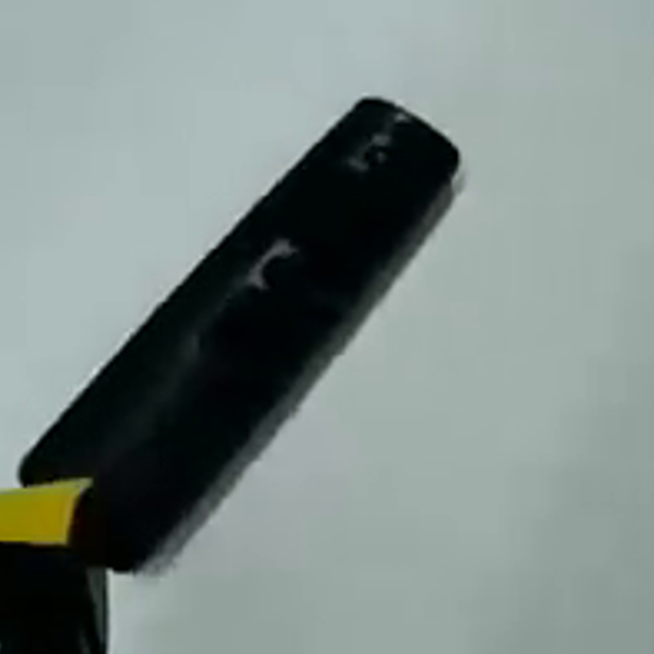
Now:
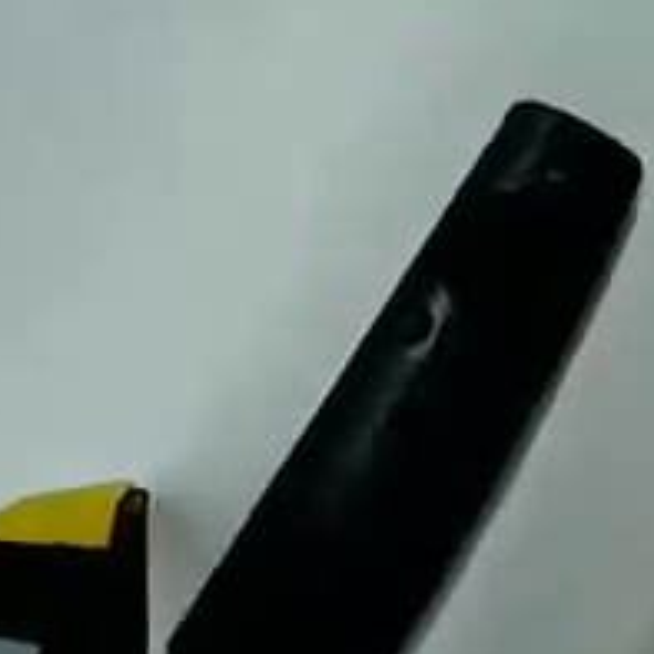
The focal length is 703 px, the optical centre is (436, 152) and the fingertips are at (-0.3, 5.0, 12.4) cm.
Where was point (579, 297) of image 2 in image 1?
[393, 255]
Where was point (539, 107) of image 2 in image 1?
[384, 104]
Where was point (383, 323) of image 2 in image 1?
[221, 256]
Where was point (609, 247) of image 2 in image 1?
[427, 222]
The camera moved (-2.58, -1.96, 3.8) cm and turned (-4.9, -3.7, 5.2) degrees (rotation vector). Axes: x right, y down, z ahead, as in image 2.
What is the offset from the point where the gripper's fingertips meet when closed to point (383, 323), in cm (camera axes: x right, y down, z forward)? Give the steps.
In image 1: (221, 256)
Lens distortion: small
Without the rotation = (221, 256) rotated by (4.9, 3.7, -5.2) degrees = (279, 210)
Shift in y = 210 - 323 = -113 px
Pixels from centre = 210 - 152 = 58 px
Depth = (focal length * move down - pixels from centre * move ahead) / shift = (703 * (-1.96) - 58 * 3.8) / (-113) = (-1377.88 - 220.4) / (-113) = -1598.28 / (-113) = 14.1 cm
Right of the camera = (x - centre x) * depth / focal length = (383 - 436) * 14.1 / 703 = -1.1 cm
Down from the camera = (y - centre y) * depth / focal length = (323 - 152) * 14.1 / 703 = 3.4 cm
From the fingertips = (right, down, depth) - fingertips = (-1.1, 3.4, 14.1) - (-0.3, 5.0, 12.4) = (-0.8, -1.6, 1.7) cm
Is that point where the fingertips would close? no
